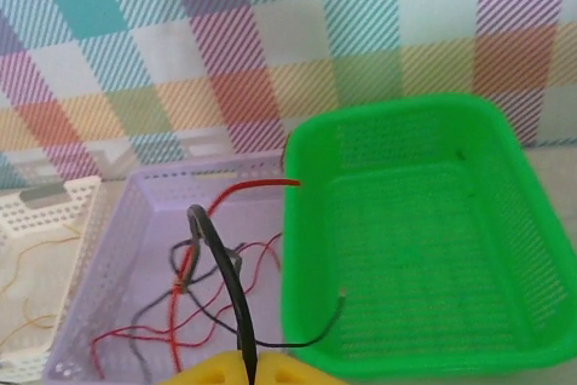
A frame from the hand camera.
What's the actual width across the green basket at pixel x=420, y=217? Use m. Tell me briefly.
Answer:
0.263 m wide.
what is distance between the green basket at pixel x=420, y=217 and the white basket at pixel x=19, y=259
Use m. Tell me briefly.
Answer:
Estimated: 0.606 m.
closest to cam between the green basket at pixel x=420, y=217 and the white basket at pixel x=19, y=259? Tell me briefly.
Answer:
The green basket is in front.
